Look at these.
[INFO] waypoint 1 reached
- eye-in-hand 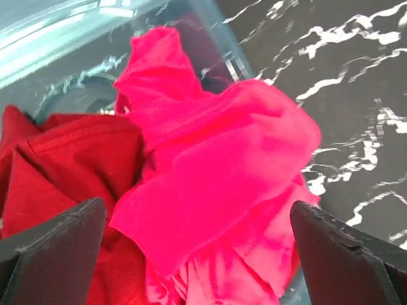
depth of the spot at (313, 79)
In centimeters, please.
35.9 centimeters
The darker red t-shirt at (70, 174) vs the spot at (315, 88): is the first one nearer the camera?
yes
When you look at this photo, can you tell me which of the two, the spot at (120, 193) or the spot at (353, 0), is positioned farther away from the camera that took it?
the spot at (353, 0)
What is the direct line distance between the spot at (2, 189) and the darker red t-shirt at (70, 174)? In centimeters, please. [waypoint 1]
7.3 centimeters
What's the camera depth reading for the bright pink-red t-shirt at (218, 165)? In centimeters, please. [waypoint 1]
20.7 centimeters
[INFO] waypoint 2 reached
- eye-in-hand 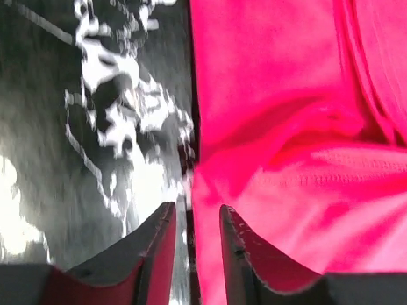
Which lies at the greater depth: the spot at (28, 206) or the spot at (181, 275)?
the spot at (181, 275)
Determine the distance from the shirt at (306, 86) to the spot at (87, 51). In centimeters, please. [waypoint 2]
11.8 centimeters
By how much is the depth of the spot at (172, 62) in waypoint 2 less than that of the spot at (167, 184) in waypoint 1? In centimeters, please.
2.7 centimeters
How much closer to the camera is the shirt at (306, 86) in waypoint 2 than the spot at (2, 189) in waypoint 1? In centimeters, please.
5.9 centimeters
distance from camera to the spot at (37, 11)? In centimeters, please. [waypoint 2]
15.2 centimeters
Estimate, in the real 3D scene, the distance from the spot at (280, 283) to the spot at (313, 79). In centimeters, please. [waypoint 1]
22.3 centimeters
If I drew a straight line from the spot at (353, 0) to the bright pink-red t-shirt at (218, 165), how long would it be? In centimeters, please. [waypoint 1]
28.4 centimeters
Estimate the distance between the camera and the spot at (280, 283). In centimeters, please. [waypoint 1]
22.0 centimeters
